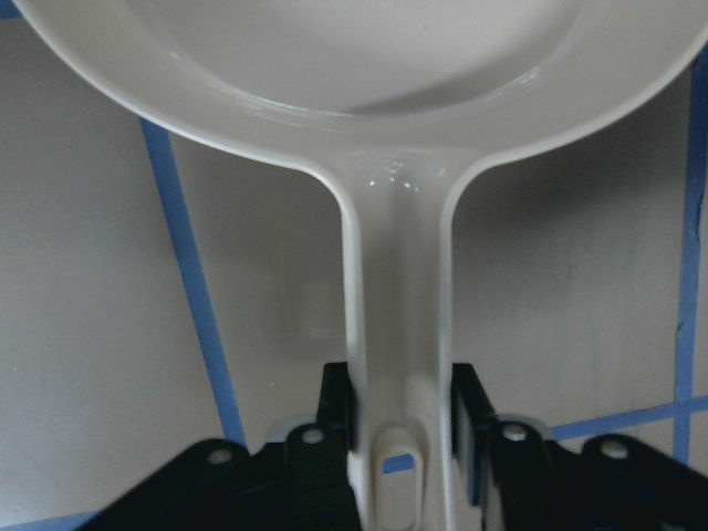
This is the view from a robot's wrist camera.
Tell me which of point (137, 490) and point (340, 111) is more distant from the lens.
point (340, 111)
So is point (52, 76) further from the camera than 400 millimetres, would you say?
nope
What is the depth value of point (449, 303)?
about 145 millimetres
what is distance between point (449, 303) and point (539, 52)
about 104 millimetres
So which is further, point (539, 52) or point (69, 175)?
point (69, 175)
